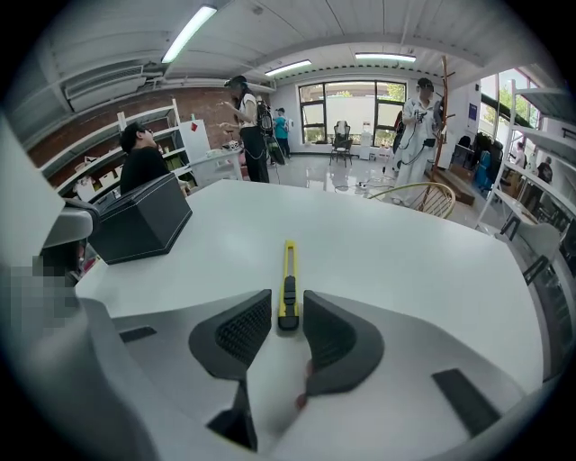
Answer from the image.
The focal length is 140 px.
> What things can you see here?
I can see a utility knife, a white table, a dark box-like object, shelves, chairs, windows, ceiling lights and several people.
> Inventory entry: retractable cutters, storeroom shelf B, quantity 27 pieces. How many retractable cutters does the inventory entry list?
27 pieces
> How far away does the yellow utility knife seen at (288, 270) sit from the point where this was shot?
The yellow utility knife seen at (288, 270) sits about 0.14 m away.
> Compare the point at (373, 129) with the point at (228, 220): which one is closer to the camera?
The point at (228, 220), it seems.
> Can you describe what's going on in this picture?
A gripper with two black jaws is held over a white table, with a yellow and black utility knife lying between the jaws. Behind the table is a bright room with shelves, large windows and ceiling lights. Several people are standing or sitting around the room.
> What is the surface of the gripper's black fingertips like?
Textured, with a fine raised pattern
